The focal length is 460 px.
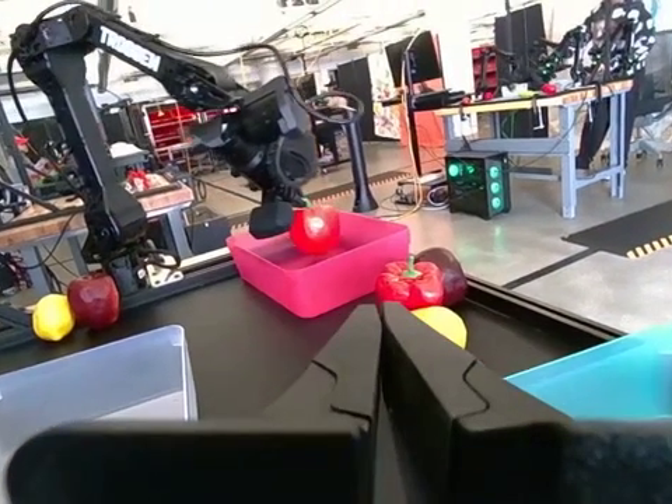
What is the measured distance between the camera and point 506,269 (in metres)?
2.631

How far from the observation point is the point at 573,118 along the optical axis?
3.204 metres

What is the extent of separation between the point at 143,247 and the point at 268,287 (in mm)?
253

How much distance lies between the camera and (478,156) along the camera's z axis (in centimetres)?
354.0

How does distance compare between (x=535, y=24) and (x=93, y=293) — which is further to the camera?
(x=535, y=24)

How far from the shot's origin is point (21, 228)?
1807 millimetres

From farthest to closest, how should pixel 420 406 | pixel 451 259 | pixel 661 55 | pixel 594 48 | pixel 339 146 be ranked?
pixel 339 146
pixel 661 55
pixel 594 48
pixel 451 259
pixel 420 406

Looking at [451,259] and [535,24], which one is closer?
[451,259]

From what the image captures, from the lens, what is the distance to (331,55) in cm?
507.2

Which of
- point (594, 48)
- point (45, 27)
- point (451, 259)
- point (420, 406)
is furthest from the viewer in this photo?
point (594, 48)

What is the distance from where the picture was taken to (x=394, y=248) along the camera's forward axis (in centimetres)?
58.8

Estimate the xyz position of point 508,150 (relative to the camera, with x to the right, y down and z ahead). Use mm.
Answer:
(1357, -797, 3591)

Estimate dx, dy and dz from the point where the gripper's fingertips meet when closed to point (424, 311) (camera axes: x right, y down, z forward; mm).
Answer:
(71, 35, 299)

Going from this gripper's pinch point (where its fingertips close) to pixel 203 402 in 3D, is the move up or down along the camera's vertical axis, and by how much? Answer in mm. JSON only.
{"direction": "down", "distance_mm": 123}

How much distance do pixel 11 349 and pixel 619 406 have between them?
2.402ft

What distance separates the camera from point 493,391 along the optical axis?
6.5cm

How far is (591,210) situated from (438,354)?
3732mm

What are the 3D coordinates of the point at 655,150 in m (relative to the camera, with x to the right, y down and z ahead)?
(2.707, -0.859, 3.873)

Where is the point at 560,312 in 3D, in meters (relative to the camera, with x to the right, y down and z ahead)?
(0.211, 0.057, 0.430)

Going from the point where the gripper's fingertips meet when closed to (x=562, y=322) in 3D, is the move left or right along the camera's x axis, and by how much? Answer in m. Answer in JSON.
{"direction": "right", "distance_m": 0.196}

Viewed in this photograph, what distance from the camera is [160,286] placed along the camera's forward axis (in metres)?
0.717

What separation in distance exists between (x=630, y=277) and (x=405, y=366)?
2.628 meters

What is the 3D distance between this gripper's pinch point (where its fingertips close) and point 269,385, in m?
0.349

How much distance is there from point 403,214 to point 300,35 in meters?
2.479

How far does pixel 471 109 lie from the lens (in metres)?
3.292

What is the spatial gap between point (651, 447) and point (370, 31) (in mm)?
5452

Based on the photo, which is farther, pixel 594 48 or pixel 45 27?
pixel 594 48
